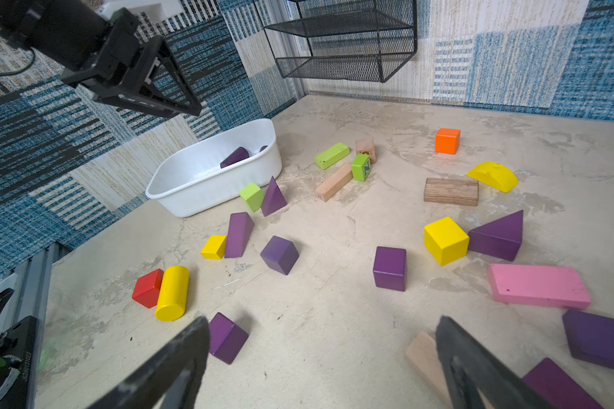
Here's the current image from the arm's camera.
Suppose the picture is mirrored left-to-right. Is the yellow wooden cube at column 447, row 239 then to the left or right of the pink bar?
right
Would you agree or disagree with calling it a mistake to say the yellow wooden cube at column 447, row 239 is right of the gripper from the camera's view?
disagree
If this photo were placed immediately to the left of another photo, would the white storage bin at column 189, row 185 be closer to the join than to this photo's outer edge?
no
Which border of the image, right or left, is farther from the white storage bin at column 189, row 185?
right
